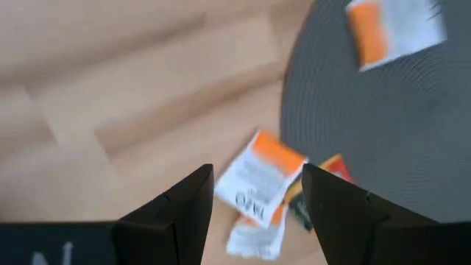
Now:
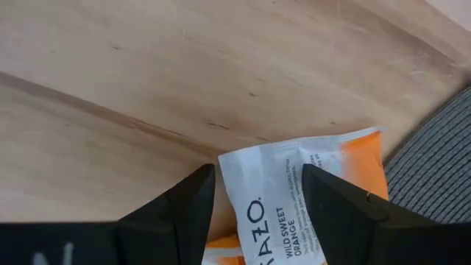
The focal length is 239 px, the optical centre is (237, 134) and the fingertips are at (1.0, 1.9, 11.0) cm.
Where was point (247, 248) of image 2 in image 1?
[248, 214]
